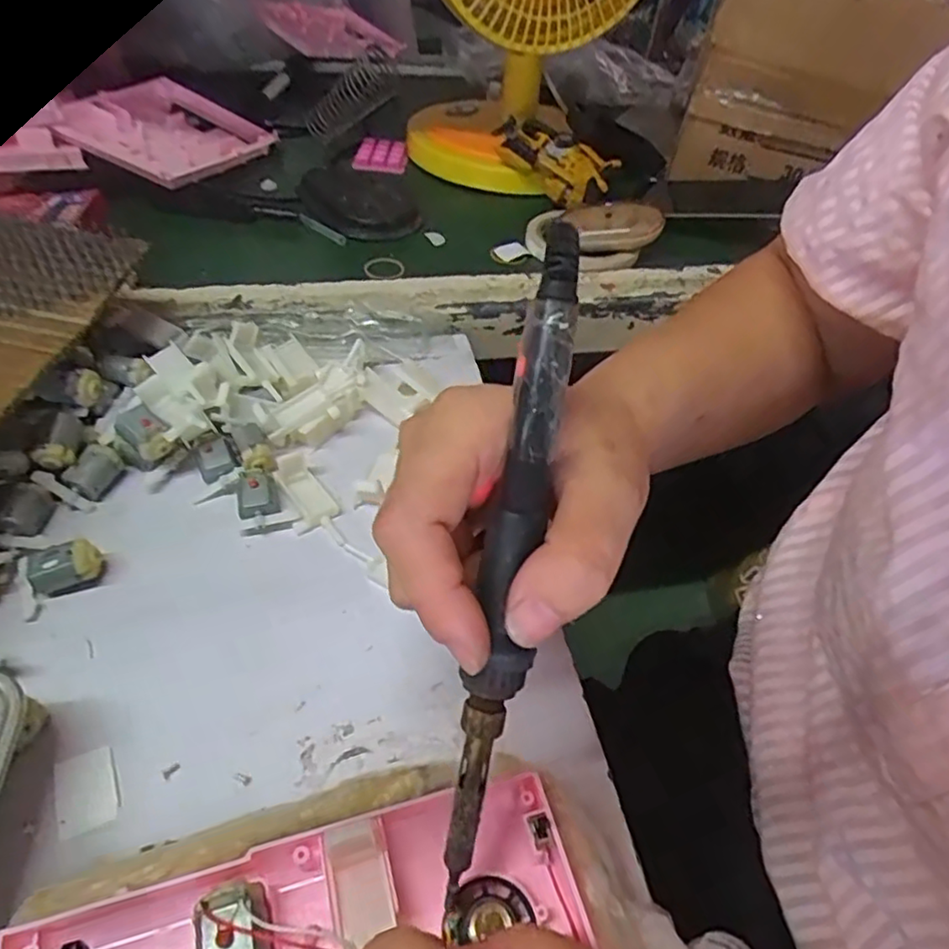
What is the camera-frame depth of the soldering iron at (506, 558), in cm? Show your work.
Edge pixels: (554, 221), (454, 899)
Real size parallel to the image plane: about 19.8 cm
Apparent size = sqrt((554 - 454)^2 + (899 - 221)^2) = 685 px
Focal length: about 660 px
Distance from the camera = focal length * real size / apparent size = 660 * 19.8 / 685 = 19.1 cm
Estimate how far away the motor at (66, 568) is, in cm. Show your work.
Edge pixels: (26, 578), (105, 558)
Real size parallel to the image plane: about 3.8 cm
Apparent size = sqrt((105 - 26)^2 + (578 - 558)^2) = 81 px
Distance from the camera = focal length * real size / apparent size = 660 * 3.8 / 81 = 31.0 cm
